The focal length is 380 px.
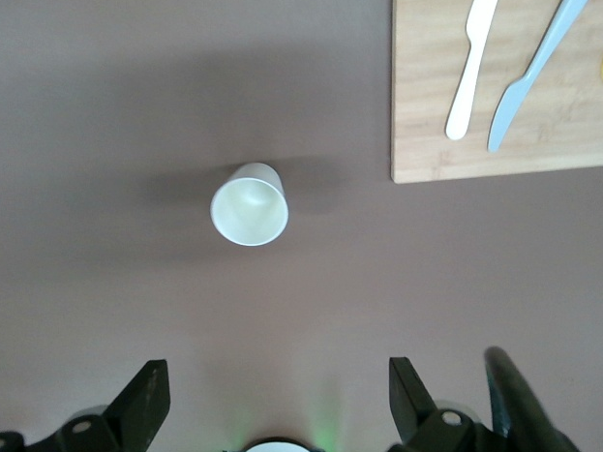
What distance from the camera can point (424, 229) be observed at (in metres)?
0.480

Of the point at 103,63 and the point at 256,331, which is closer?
the point at 103,63

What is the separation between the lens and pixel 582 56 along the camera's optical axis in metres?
0.379

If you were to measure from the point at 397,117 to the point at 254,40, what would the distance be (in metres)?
0.169

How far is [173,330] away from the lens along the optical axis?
0.550 meters

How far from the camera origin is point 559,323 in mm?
553

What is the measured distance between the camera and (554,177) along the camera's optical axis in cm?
44.9

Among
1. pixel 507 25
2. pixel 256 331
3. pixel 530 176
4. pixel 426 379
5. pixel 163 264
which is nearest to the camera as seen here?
pixel 507 25

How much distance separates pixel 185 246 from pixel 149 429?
14.66 inches

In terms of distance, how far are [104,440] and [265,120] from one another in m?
0.364

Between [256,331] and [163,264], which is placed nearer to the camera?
[163,264]

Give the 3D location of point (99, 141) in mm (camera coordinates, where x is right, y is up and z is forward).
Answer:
(-230, 96, 424)

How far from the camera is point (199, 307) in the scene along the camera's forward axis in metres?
0.531

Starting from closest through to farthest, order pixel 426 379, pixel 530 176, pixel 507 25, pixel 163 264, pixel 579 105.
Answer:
pixel 507 25
pixel 579 105
pixel 530 176
pixel 163 264
pixel 426 379

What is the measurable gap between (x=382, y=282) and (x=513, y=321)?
0.216 metres

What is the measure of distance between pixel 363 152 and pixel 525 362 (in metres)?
0.443

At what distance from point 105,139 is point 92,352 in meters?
0.339

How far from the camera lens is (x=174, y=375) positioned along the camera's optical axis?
0.590m

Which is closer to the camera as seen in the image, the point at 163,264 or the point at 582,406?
the point at 163,264

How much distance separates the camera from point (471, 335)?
0.561 metres

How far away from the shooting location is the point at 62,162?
1.425 feet

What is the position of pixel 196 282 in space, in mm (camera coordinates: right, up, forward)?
(-143, -77, 512)

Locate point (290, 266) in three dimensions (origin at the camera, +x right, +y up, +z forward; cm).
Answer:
(-1.4, -5.5, 50.3)
